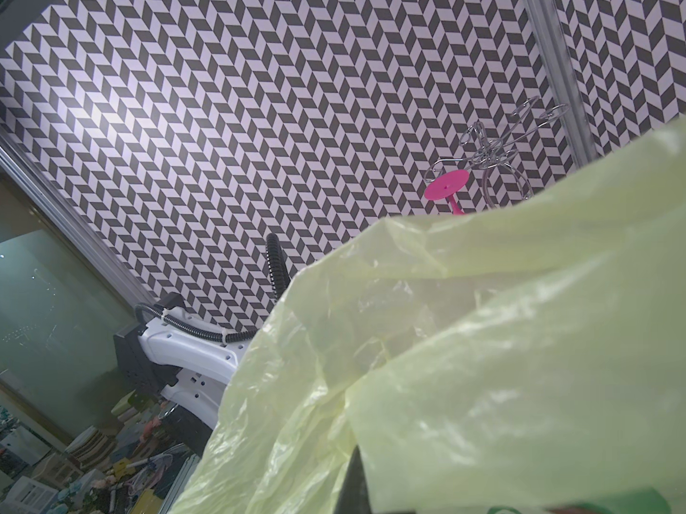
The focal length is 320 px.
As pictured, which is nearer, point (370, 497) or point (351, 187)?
point (370, 497)

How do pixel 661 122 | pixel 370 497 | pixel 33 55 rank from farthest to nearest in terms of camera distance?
pixel 33 55 > pixel 661 122 > pixel 370 497

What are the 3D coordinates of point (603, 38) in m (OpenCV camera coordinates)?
(0.411, -0.323, 0.508)

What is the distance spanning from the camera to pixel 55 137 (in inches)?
25.69

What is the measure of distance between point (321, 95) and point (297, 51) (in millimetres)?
79

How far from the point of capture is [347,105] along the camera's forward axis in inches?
25.14

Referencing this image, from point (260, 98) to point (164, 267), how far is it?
425 mm

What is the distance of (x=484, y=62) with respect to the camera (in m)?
0.618

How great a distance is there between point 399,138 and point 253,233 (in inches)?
14.60

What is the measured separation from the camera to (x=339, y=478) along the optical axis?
0.111 m

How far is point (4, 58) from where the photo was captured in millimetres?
600

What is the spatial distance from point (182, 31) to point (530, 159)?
71.4 centimetres

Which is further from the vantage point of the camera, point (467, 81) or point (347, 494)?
point (467, 81)

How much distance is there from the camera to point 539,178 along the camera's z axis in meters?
0.693

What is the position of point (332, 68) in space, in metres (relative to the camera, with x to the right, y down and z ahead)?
(-0.018, -0.331, 0.615)

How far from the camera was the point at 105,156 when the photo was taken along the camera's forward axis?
66.7 cm

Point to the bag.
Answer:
[517,369]

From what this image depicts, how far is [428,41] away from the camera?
1.979 feet
